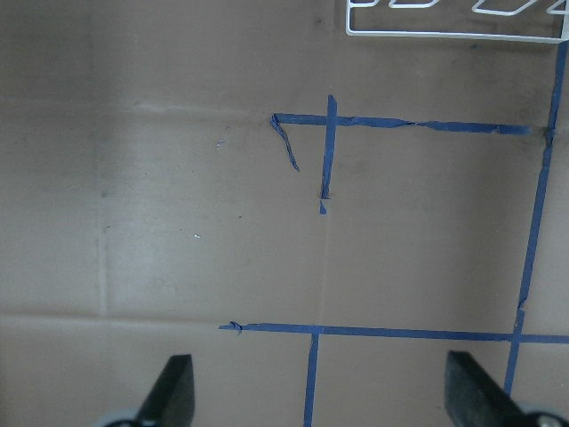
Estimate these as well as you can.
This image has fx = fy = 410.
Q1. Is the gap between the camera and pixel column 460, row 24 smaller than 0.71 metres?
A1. Yes

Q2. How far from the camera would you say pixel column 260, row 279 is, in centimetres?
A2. 47.7

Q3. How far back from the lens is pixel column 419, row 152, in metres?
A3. 0.452

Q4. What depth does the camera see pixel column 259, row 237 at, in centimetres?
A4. 46.8

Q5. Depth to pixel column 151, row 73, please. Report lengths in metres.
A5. 0.434

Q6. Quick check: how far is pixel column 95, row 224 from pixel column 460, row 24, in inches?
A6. 17.6

